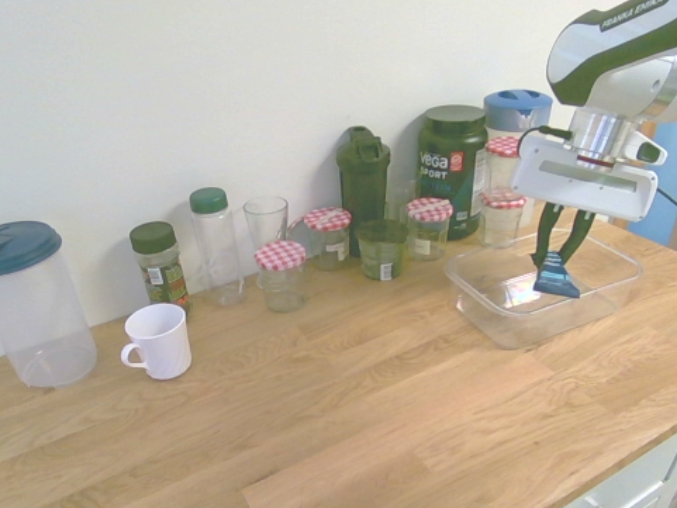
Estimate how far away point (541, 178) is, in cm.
77.4
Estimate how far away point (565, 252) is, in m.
0.82
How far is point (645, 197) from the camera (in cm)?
76.9
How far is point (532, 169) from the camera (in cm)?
77.0
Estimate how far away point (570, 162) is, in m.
0.76
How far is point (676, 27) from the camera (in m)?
0.48
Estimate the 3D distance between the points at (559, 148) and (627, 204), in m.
0.13
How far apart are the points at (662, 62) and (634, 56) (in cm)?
9.5
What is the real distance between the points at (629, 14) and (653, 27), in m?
0.04
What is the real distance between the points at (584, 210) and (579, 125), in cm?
11.9
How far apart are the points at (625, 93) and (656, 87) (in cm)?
3.1
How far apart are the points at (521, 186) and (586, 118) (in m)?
0.11
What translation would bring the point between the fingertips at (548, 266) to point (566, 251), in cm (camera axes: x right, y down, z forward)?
1.7, -2.0, -2.4
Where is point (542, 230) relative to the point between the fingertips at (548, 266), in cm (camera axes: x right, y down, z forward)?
-1.8, -5.2, -2.3
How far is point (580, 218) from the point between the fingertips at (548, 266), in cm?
8.3
